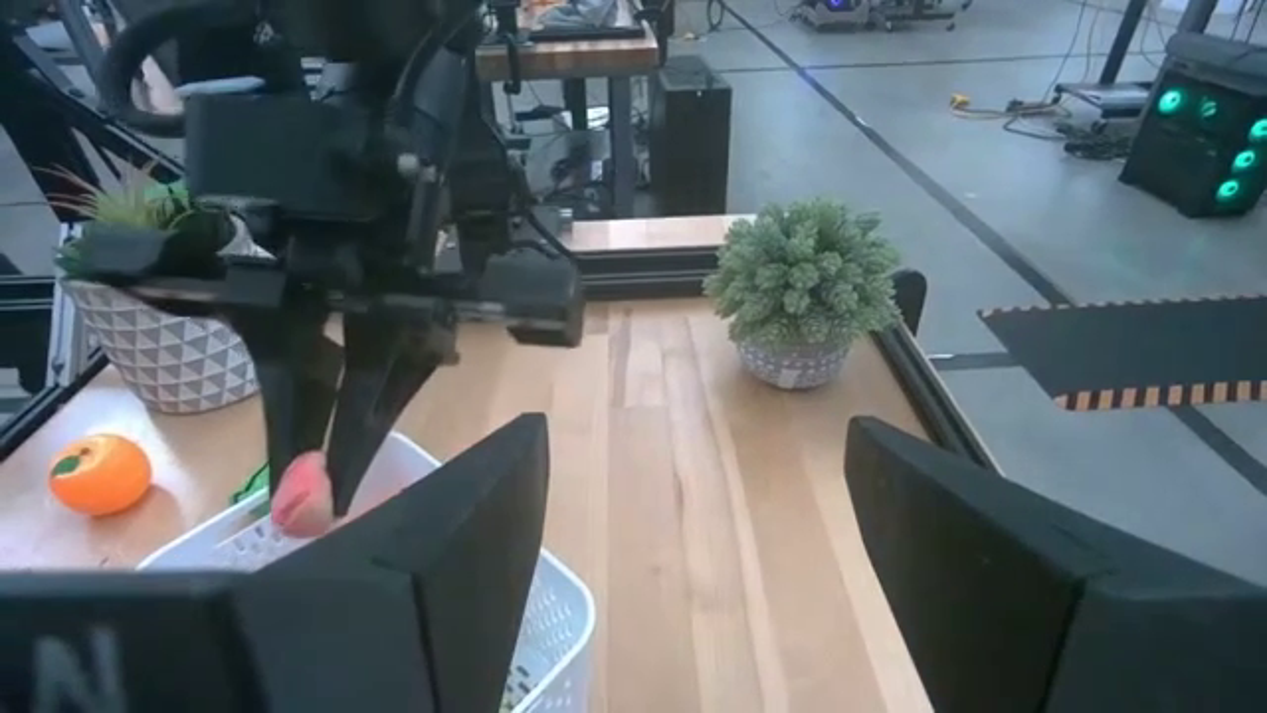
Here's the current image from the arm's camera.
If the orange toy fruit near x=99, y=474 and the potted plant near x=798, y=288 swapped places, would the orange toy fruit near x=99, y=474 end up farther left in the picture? no
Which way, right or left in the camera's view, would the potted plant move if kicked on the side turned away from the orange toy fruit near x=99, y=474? left
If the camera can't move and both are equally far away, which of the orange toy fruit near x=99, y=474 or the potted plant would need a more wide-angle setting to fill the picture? the potted plant
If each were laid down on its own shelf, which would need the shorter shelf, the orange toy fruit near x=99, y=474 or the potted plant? the orange toy fruit
